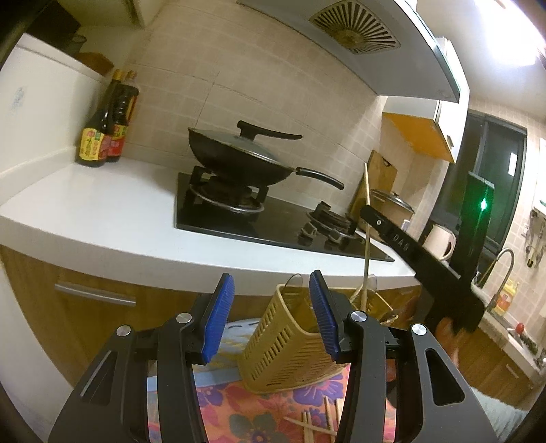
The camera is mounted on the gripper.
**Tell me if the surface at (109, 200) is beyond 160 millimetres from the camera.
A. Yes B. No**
A

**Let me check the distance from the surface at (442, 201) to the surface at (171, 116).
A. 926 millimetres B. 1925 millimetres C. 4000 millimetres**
B

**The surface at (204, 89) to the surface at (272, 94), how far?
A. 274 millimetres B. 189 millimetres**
A

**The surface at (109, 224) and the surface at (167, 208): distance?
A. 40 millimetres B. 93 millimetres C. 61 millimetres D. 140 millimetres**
D

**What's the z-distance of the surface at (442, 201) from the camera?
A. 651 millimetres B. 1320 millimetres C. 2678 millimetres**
B

